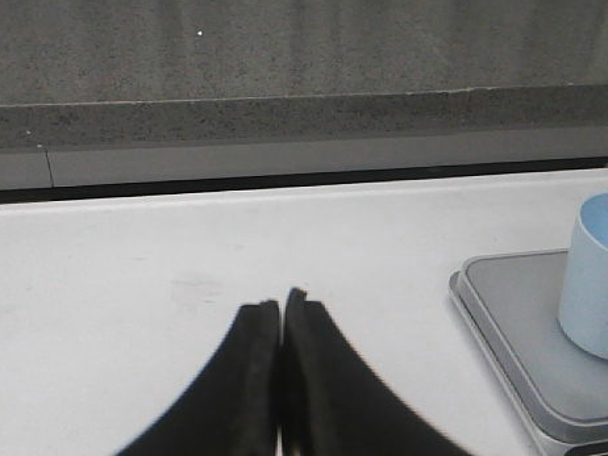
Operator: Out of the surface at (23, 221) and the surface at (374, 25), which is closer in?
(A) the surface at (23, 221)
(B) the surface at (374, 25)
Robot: A
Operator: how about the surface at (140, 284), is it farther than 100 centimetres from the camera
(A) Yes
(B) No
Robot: B
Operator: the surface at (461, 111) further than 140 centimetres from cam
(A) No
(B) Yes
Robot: A
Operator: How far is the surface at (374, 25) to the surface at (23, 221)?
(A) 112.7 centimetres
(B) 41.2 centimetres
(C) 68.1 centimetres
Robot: B
